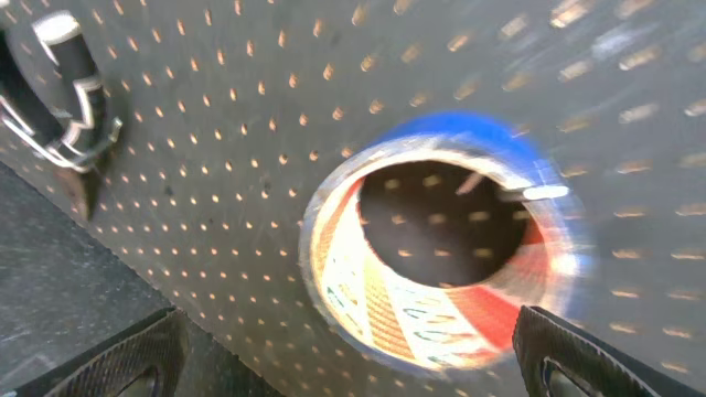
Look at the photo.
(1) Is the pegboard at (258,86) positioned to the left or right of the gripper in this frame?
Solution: left
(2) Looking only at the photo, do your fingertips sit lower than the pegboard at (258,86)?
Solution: yes
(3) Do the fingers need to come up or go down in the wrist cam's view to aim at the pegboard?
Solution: up
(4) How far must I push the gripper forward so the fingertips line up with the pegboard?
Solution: around 4.2 in
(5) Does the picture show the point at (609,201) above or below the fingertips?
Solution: above
